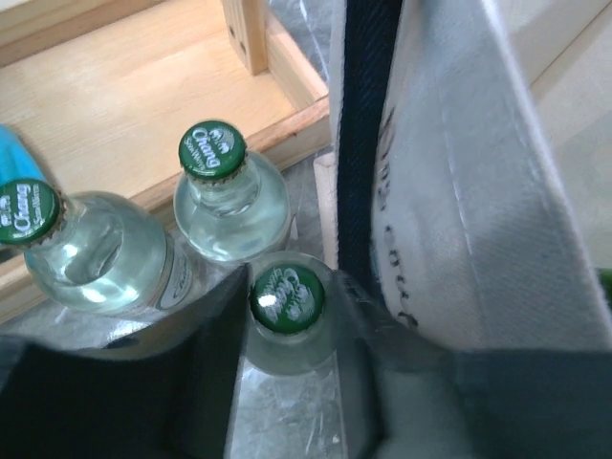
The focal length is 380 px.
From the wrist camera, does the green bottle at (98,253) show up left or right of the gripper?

left

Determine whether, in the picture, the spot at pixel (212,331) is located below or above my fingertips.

below

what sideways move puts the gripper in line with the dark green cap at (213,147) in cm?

left by 3.1 cm

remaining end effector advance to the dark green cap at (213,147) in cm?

about 3.9 cm

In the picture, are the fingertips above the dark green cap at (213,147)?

no

